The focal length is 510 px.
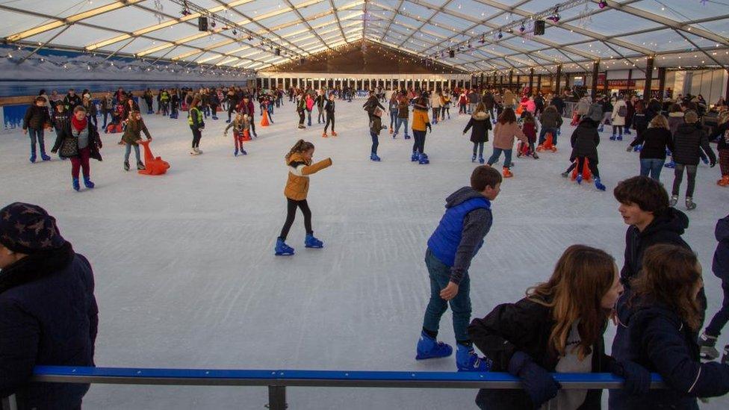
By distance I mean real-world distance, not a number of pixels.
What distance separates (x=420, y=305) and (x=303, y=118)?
12.1m

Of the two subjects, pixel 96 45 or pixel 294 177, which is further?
pixel 96 45

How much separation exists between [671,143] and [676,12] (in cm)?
1005

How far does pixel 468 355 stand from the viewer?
8.29ft

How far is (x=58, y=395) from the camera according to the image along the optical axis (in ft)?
4.45

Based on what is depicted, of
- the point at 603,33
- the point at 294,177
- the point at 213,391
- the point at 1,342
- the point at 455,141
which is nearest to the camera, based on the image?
the point at 1,342

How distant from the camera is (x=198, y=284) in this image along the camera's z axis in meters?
3.62

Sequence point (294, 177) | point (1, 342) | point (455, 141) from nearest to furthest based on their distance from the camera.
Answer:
point (1, 342), point (294, 177), point (455, 141)

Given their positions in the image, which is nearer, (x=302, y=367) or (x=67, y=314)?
(x=67, y=314)

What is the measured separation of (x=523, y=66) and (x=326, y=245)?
28.8 meters

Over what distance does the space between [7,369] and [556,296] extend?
54.9 inches

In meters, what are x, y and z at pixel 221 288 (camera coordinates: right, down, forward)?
(-1.00, 0.58, 3.53)

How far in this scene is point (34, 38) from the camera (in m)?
15.1

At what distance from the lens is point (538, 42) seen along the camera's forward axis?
894 inches

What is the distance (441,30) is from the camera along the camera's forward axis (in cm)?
2645

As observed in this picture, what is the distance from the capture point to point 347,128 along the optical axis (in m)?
15.0

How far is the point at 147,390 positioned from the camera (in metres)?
2.29

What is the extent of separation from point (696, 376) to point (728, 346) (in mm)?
1775

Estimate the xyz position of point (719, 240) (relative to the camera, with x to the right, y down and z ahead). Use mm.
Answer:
(1759, 178, 2504)

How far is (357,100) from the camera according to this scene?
3616 cm

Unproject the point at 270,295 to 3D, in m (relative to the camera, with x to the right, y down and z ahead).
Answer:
(-0.64, 0.61, 3.41)

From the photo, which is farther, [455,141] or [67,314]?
[455,141]

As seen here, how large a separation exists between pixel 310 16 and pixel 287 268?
23.7m
